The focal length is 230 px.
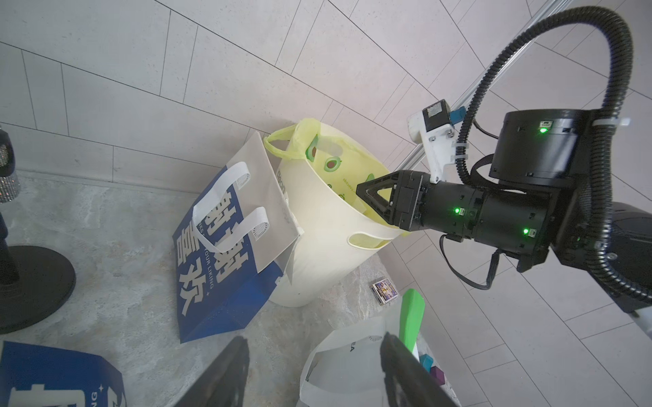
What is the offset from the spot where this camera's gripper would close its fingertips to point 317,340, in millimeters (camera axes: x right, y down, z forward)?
(2, 205, 393)

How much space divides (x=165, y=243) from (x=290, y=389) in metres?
0.35

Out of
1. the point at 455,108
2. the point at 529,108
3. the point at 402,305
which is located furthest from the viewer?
the point at 455,108

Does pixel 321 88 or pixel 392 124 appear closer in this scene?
pixel 321 88

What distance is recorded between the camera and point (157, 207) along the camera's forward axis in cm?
47.9

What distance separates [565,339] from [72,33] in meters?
1.05

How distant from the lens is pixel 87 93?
38.2 cm

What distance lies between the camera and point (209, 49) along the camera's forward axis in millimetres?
391

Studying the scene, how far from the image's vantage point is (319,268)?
0.40 m

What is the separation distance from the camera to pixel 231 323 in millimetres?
374

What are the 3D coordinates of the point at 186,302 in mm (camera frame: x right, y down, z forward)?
(-202, 128, 353)

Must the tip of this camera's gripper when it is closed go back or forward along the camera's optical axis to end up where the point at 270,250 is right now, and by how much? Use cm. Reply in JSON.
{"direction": "forward", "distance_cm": 18.7}

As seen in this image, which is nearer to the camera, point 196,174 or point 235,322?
point 235,322

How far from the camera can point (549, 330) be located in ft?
1.71

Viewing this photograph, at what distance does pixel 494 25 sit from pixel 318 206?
628 millimetres

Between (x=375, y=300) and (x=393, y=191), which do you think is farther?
(x=375, y=300)

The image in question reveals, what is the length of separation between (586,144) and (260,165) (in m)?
0.34

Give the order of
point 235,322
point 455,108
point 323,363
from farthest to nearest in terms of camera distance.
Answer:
1. point 455,108
2. point 235,322
3. point 323,363

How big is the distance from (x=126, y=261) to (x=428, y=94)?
777 mm

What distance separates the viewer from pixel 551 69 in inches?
21.70

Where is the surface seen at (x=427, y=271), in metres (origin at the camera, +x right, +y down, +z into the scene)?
(0.365, 0.178, 0.747)

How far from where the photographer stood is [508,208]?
0.23 m

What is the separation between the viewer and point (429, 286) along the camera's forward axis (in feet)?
2.42

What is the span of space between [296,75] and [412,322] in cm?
46.3

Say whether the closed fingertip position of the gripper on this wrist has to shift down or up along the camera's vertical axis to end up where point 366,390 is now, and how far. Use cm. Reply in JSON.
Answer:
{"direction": "down", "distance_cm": 13.3}

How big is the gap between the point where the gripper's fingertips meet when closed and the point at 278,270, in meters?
0.23

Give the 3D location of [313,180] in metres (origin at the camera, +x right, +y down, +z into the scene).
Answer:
(-0.004, -0.043, 0.318)
